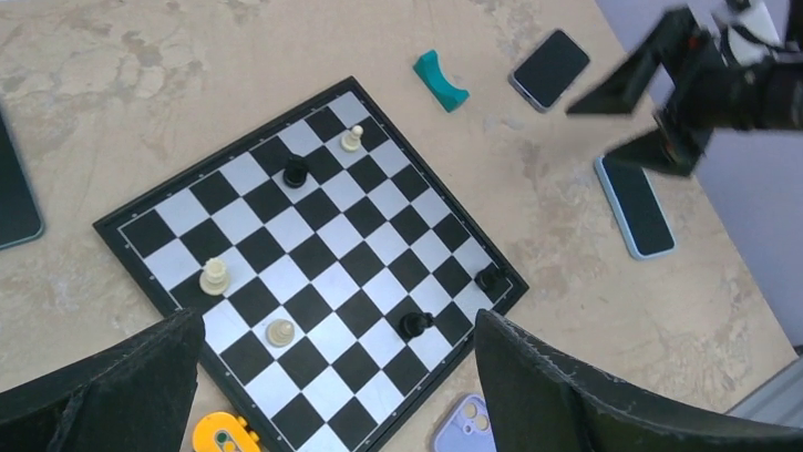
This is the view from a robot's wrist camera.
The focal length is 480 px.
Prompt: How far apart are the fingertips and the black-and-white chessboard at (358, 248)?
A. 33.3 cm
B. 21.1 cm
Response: A

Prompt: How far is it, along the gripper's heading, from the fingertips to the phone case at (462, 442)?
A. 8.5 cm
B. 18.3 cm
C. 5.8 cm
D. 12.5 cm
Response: A

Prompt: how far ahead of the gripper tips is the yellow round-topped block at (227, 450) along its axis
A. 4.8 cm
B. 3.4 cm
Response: A

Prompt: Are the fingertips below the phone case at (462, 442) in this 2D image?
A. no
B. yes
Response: A

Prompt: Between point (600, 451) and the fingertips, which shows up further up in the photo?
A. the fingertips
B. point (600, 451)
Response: A

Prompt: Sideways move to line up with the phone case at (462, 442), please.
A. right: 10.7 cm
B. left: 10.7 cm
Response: A

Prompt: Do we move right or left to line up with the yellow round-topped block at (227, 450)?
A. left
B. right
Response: A

